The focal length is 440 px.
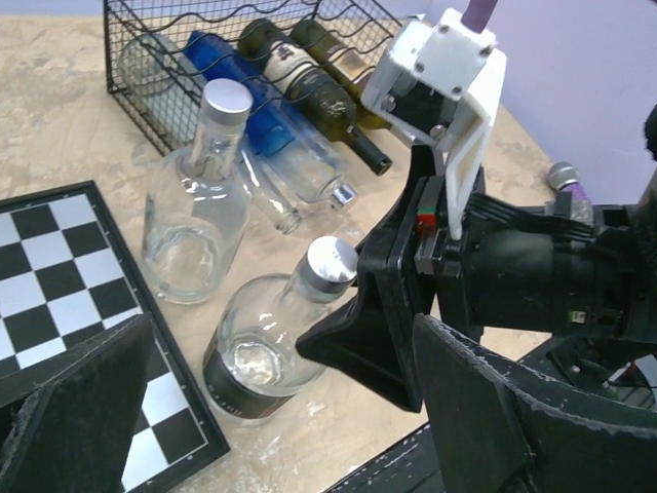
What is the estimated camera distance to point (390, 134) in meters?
0.75

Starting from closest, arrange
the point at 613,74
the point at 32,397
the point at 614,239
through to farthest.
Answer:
the point at 32,397 → the point at 614,239 → the point at 613,74

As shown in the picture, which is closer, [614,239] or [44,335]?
[614,239]

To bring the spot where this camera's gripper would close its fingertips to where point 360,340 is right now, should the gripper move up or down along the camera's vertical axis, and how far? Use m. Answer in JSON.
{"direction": "down", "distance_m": 0.023}

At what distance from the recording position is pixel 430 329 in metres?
0.13

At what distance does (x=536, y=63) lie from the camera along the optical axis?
89.9 centimetres

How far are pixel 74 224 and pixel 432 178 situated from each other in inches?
15.33

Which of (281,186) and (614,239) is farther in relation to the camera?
(281,186)

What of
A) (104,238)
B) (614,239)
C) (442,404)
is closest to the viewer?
(442,404)

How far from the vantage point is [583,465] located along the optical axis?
62mm

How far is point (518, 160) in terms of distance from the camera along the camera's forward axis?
2.806ft

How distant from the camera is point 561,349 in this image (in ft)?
2.00

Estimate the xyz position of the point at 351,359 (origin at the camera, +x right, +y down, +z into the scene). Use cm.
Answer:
(1.2, 6.0, 23.3)

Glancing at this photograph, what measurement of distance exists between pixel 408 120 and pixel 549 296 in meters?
0.09

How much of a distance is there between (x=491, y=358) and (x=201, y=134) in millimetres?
261

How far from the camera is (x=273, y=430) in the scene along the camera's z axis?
0.42 metres

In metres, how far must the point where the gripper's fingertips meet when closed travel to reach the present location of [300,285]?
0.11

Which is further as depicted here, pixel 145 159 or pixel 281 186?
pixel 281 186

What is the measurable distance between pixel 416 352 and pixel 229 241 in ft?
0.88

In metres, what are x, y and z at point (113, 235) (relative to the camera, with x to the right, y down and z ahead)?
(-0.222, -0.011, 0.442)

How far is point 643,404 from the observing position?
612 mm

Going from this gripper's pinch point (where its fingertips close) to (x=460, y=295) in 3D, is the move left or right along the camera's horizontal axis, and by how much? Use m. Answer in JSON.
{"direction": "right", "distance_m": 0.068}

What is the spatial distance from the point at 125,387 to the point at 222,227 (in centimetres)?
25.6

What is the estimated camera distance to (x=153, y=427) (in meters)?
0.36

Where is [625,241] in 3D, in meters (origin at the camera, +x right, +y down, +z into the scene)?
(0.105, -0.002, 0.161)

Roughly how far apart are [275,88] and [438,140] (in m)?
0.47

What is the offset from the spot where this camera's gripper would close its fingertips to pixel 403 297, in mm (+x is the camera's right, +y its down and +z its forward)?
(45, -5, 31)
